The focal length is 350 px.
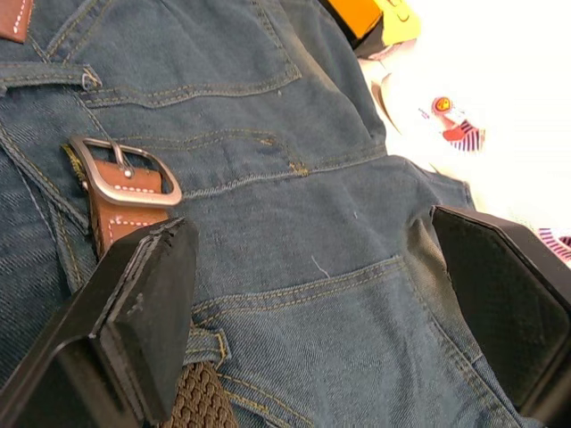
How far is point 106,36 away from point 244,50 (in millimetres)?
125

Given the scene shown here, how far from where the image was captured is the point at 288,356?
177 mm

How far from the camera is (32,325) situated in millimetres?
118

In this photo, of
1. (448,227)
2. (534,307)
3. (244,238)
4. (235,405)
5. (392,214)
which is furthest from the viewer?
(392,214)

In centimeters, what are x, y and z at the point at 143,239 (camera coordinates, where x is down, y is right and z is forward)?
(0.7, -3.1, 7.7)

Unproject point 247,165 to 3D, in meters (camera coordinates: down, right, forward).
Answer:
(-0.028, -0.024, 0.233)

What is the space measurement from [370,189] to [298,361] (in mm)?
186

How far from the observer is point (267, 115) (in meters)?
0.280

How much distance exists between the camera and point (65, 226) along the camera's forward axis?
0.140m

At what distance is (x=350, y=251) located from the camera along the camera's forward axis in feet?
0.837

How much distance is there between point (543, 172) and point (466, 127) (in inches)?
5.21

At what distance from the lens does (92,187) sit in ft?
0.473

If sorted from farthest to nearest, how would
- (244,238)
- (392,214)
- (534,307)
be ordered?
(392,214) → (244,238) → (534,307)

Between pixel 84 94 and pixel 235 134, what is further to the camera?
pixel 235 134

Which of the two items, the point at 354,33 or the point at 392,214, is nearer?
the point at 392,214

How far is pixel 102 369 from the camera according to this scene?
0.057m

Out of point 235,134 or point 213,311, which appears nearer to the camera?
point 213,311

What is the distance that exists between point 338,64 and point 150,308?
15.54 inches

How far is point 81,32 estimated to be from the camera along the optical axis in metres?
0.206

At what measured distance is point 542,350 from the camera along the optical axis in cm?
6.2

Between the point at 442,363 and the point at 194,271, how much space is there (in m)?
0.233

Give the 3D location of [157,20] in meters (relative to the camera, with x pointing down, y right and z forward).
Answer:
(-0.137, -0.093, 0.256)

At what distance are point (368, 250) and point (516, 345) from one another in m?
0.203
